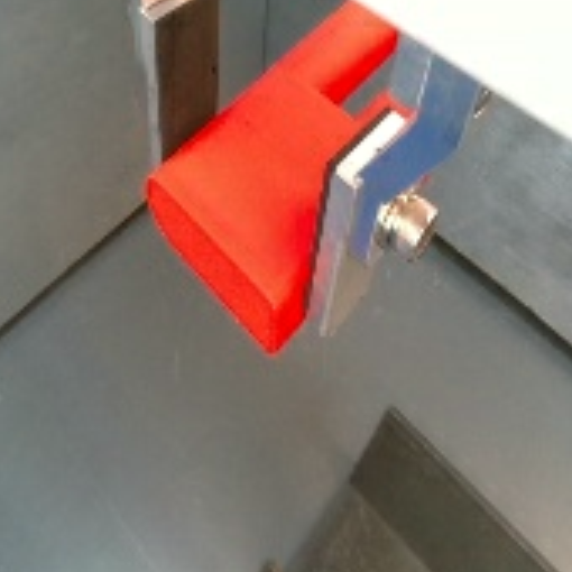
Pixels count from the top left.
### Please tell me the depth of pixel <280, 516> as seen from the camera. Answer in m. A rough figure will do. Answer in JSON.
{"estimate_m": 0.29}

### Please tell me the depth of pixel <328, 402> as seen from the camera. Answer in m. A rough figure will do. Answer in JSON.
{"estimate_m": 0.33}

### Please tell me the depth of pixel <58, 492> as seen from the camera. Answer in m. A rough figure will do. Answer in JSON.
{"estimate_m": 0.28}

